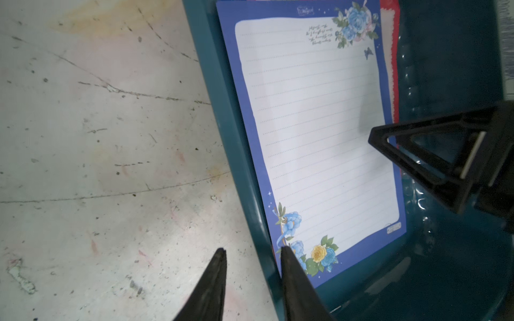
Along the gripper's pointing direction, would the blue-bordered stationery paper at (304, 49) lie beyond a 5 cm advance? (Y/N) Y
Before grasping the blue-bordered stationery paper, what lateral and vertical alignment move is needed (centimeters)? right: 4.5; up: 9.5
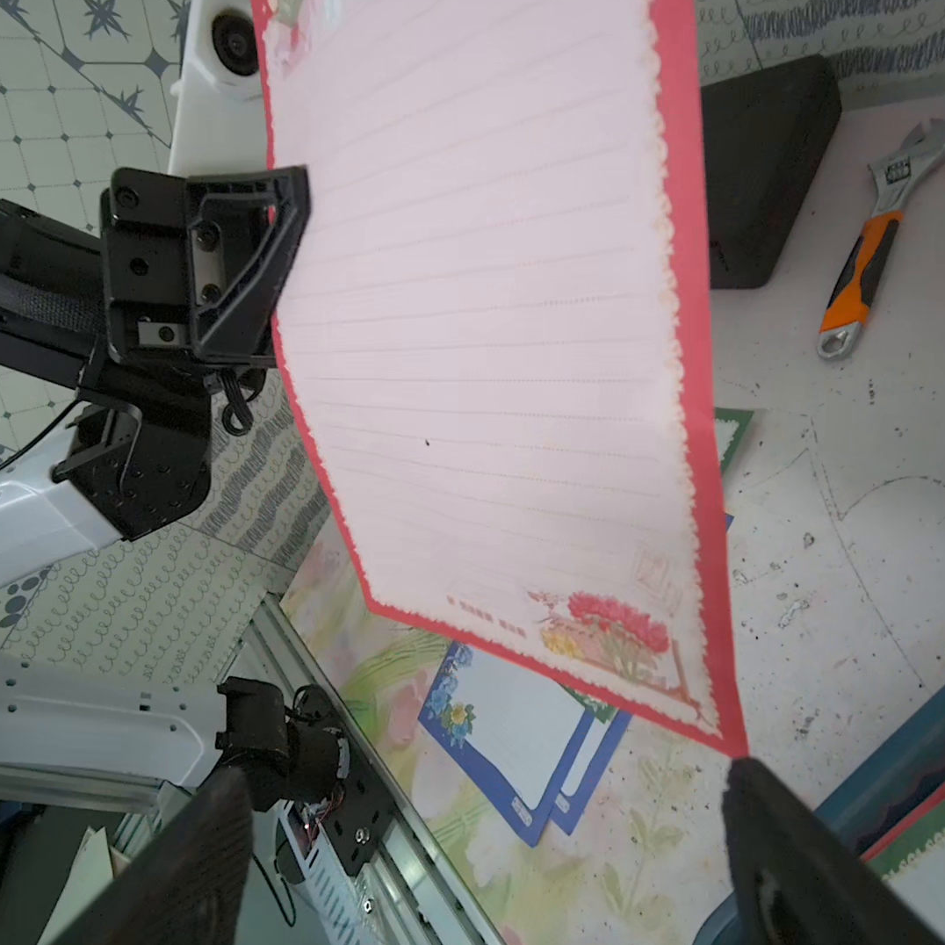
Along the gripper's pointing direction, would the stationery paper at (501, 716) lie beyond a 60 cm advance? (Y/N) N
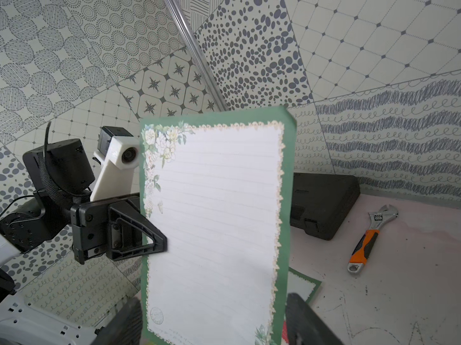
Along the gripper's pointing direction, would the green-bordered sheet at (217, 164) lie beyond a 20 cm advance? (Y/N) N
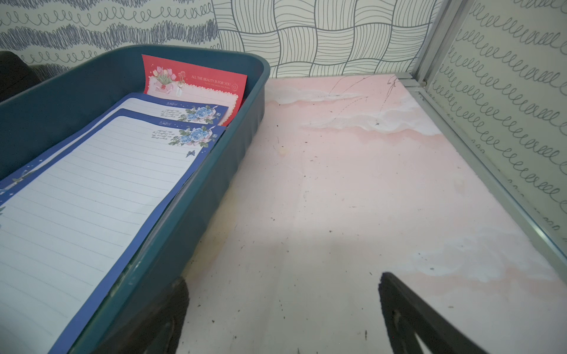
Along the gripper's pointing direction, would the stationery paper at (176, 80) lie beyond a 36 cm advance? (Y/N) N
